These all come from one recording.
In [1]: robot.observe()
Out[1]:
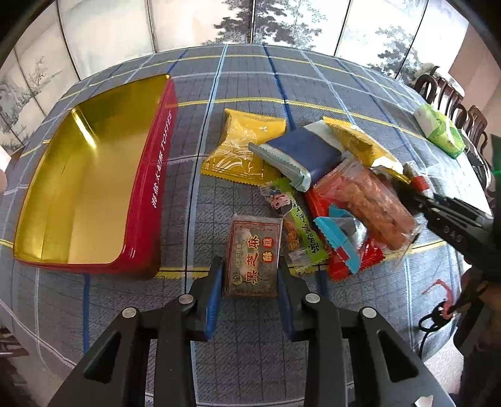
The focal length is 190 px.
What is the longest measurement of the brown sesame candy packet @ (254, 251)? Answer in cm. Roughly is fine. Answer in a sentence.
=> The physical length of the brown sesame candy packet @ (254, 251) comes to roughly 5 centimeters.
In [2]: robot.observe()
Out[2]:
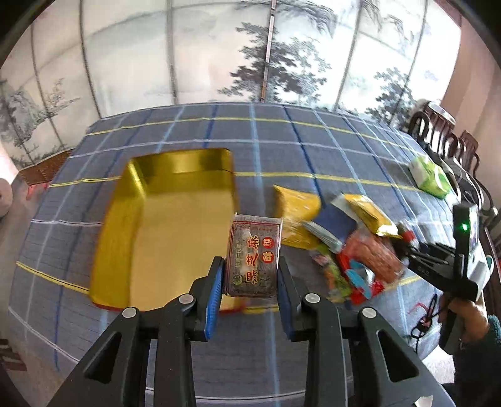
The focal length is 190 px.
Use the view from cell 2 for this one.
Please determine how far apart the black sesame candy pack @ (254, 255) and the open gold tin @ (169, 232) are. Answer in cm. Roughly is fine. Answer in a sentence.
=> The estimated distance from the open gold tin @ (169, 232) to the black sesame candy pack @ (254, 255) is 18 centimeters.
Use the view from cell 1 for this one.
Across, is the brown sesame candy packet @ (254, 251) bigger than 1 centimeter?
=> yes
